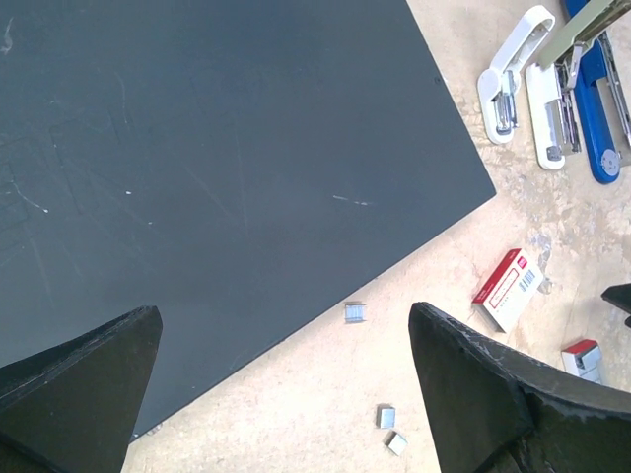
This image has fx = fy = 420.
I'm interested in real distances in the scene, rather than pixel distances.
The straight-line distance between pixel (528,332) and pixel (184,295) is 32.1cm.
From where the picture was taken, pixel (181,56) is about 24.9cm away.
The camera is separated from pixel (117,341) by 11.2cm.
